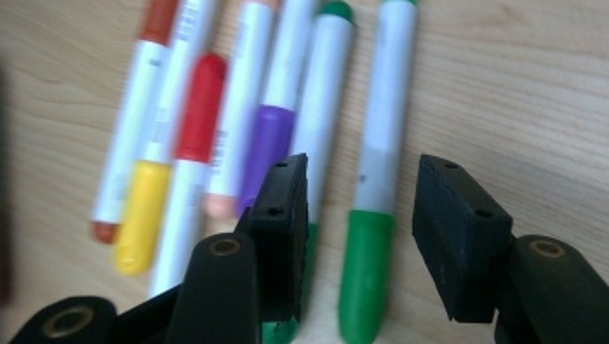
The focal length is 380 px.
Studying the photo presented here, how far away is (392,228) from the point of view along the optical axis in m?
0.136

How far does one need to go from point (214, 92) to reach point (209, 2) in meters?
0.044

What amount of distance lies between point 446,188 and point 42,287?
192 mm

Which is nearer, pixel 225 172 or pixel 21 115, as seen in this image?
pixel 225 172

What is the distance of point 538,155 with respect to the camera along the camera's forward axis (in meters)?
0.132

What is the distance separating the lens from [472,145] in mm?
139

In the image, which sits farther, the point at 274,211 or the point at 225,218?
the point at 225,218

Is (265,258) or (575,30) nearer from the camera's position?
(265,258)

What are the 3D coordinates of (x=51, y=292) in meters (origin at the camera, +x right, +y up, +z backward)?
(-0.118, -0.057, -0.182)

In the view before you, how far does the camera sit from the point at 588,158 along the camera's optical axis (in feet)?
0.416

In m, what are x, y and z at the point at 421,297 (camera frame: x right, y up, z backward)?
(0.043, -0.046, -0.136)

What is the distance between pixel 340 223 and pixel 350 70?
0.063m

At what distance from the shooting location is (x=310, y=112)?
0.474 ft

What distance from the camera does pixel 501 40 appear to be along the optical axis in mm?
141

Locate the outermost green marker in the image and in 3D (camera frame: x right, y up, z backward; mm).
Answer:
(378, 162), at (27, 3, -135)

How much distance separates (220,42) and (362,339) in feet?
0.459

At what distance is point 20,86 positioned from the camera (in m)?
0.209

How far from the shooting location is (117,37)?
195 mm
